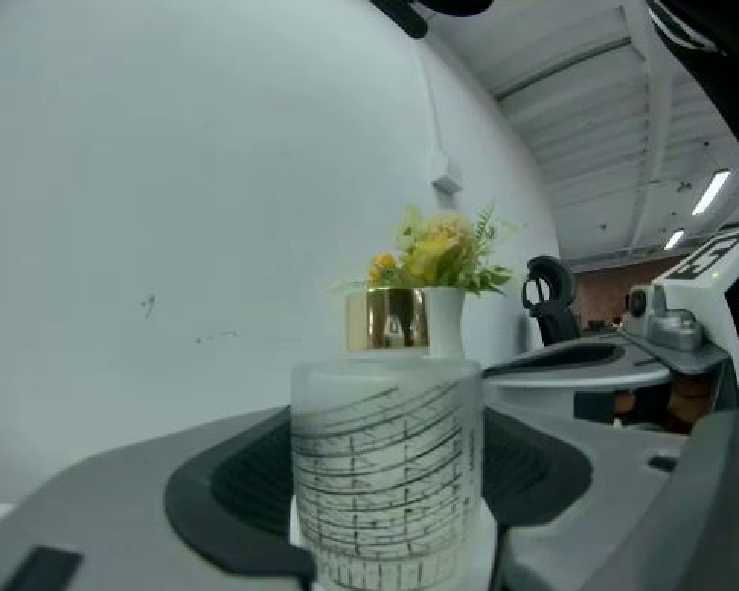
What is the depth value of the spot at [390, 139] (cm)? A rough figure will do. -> approximately 39 cm
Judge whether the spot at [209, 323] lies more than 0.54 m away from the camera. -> no
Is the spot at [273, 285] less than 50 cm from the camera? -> yes
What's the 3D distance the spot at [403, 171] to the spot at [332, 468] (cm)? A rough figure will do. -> approximately 46 cm
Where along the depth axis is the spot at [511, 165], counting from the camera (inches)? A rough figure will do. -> approximately 33 in
